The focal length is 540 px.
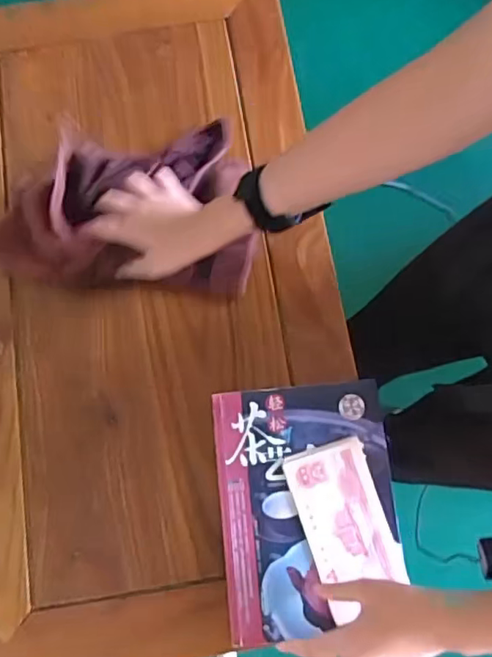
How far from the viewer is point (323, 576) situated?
1.672ft

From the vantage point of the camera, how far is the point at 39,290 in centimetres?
59.1

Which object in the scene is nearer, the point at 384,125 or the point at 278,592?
the point at 384,125

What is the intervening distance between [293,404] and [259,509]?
0.359ft

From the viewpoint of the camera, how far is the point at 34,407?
22.55 inches

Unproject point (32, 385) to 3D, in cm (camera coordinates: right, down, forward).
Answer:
(-22.9, 6.1, 57.9)

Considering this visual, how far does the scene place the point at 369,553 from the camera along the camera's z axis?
0.510 m

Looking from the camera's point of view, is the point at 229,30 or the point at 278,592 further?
the point at 229,30

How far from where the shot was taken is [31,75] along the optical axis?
68.7 centimetres

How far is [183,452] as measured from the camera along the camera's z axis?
0.553 metres

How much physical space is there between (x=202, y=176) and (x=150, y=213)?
0.281 feet

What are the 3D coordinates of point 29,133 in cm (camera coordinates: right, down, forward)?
(-26.8, -23.9, 68.8)

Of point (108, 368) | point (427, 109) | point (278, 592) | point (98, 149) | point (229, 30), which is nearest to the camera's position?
point (427, 109)

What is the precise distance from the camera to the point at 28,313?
23.19 inches

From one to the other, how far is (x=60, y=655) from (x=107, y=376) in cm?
27.0

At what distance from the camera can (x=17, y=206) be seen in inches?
23.56

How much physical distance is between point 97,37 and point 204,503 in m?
0.604

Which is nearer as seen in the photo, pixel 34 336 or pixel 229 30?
pixel 34 336

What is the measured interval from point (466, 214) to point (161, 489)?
1.480 ft

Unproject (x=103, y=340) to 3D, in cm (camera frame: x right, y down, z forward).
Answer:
(-15.3, 1.3, 58.1)

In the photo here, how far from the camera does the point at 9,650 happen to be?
498 millimetres

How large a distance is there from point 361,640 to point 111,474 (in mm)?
281

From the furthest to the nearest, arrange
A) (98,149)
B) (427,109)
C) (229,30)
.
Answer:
(229,30)
(98,149)
(427,109)
